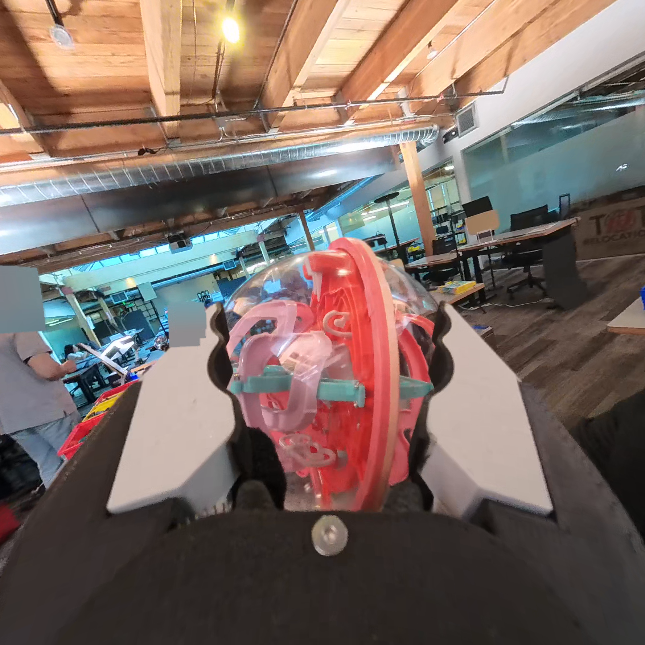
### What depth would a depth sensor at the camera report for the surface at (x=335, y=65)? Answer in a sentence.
That's 12.2 ft.

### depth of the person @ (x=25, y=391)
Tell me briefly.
About 6.2 ft from the camera.

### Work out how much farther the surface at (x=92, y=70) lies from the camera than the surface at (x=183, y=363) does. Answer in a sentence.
The surface at (x=92, y=70) sits 8.6 ft further back.

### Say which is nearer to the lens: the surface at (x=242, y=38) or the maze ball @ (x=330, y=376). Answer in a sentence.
That would be the maze ball @ (x=330, y=376).

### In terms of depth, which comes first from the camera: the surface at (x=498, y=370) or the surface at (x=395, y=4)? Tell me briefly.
The surface at (x=498, y=370), by the look of it.

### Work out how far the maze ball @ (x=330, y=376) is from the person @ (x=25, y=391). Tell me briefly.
Around 8.5 ft, point to point.

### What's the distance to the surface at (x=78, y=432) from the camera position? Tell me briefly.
Depth: 5.3 ft.

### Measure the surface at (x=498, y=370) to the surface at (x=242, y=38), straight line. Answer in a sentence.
I'd say 12.9 ft.

